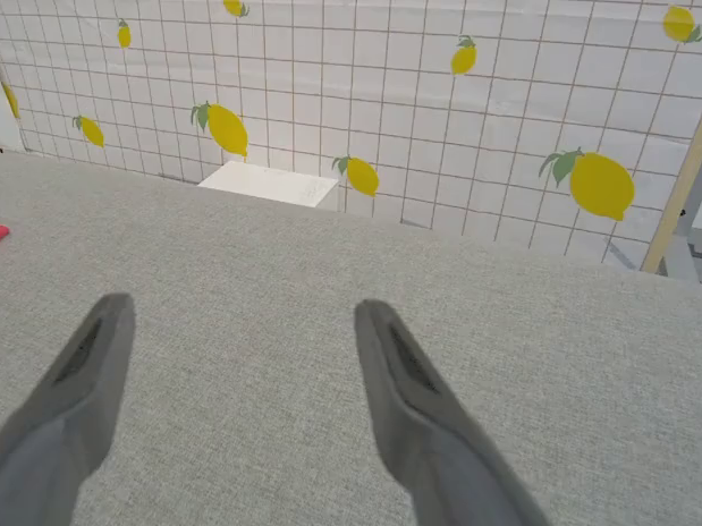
Judge whether the point at x=163, y=281 lies more than 70 cm away from the camera.
Answer:
No
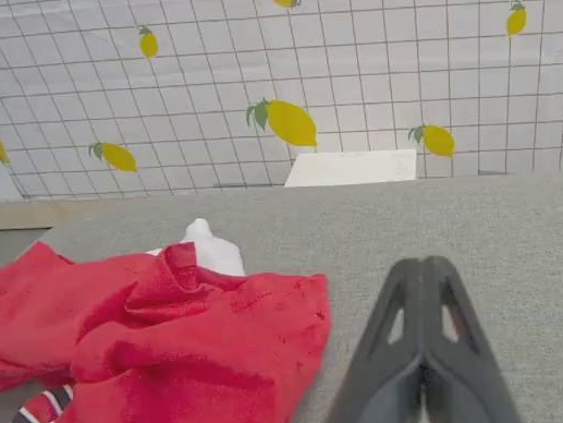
Judge whether the point at x=562, y=216 lies more than 46 cm away from the camera.
Answer:
No
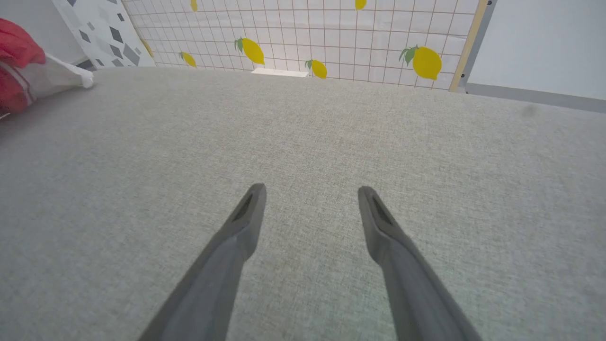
Judge whether the point at x=355, y=214 lies more than 20 cm away from the camera.
Answer:
No
